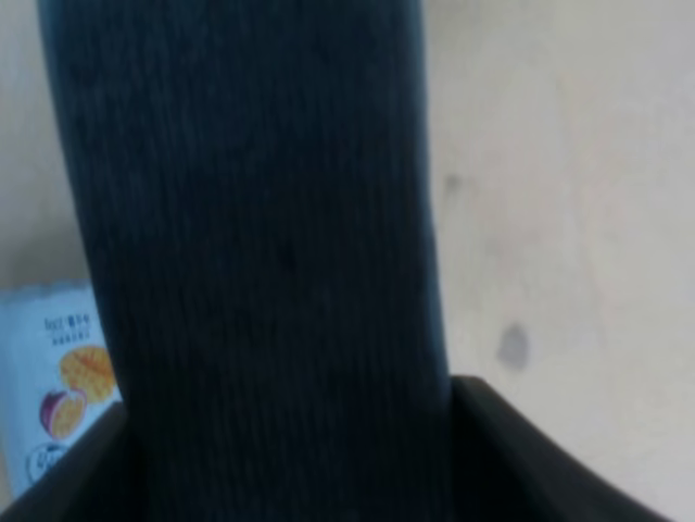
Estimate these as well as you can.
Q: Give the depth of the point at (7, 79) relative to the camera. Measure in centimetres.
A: 27.3
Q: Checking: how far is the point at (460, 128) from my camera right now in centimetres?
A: 32.7
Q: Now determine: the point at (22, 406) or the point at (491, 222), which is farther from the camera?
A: point at (491, 222)
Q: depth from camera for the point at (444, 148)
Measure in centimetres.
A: 32.6
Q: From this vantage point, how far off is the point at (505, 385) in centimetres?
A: 34.6
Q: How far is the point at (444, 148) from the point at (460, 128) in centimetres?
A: 1.3
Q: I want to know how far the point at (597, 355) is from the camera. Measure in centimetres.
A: 35.8
